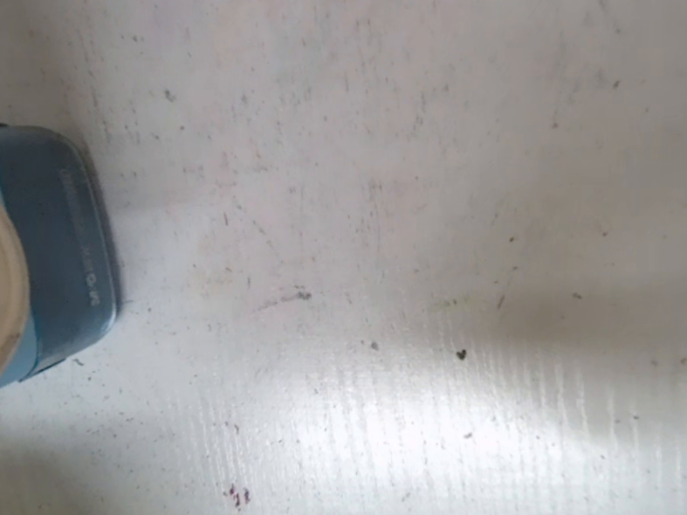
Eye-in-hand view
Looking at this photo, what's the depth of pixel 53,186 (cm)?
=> roughly 14.5 centimetres
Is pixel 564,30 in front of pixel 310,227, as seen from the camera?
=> yes
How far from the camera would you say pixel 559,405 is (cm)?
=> roughly 13.4 centimetres
